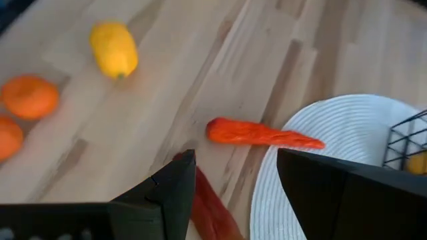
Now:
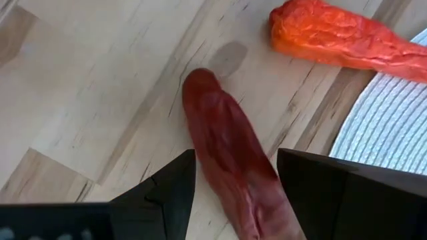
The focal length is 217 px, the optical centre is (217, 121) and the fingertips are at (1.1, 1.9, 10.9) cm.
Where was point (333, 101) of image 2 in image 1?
[250, 163]
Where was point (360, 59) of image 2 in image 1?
[254, 141]
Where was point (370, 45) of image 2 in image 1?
[257, 134]
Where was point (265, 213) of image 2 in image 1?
[219, 225]
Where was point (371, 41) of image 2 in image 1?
[257, 132]
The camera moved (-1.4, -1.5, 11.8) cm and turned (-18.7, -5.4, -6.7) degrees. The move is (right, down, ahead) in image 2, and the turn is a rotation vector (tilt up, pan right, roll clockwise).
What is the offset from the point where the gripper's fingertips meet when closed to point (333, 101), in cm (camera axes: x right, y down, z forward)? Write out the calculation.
Match in image 1: (250, 163)
Lens distortion: small
Without the rotation = (250, 163) rotated by (18.7, 5.4, 6.7) degrees = (270, 97)
Shift in x = 270 − 333 = -63 px
Pixels from centre = 270 − 217 = 53 px
Depth = (focal length × move right − pixels from centre × move ahead) ÷ shift = (217 × (-1.4) − 53 × 11.8) ÷ (-63) = (-303.8 − 625.4) ÷ (-63) = -929.2 ÷ (-63) = 14.7 cm
Right of the camera = (x − centre x) × depth ÷ focal length = (333 − 217) × 14.7 ÷ 217 = 7.9 cm
Down from the camera = (y − centre y) × depth ÷ focal length = (101 − 121) × 14.7 ÷ 217 = -1.4 cm
Offset = (right, down, depth) − fingertips = (7.9, -1.4, 14.7) − (1.1, 1.9, 10.9) = (6.8, -3.3, 3.8) cm
Between the fingers? no
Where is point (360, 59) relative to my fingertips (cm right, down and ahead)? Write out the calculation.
Match in image 1: (254, 141)
Lens distortion: small
Without the rotation = (254, 141) rotated by (18.7, 5.4, 6.7) degrees = (278, 75)
Shift in x = 278 − 360 = -82 px
Pixels from centre = 278 − 217 = 61 px
Depth = (focal length × move right − pixels from centre × move ahead) ÷ shift = (217 × (-1.4) − 61 × 11.8) ÷ (-82) = (-303.8 − 719.8) ÷ (-82) = -1023.6 ÷ (-82) = 12.5 cm
Right of the camera = (x − centre x) × depth ÷ focal length = (360 − 217) × 12.5 ÷ 217 = 8.2 cm
Down from the camera = (y − centre y) × depth ÷ focal length = (59 − 121) × 12.5 ÷ 217 = -3.6 cm
Offset = (right, down, depth) − fingertips = (8.2, -3.6, 12.5) − (1.1, 1.9, 10.9) = (7.1, -5.5, 1.6) cm
Between the fingers? no
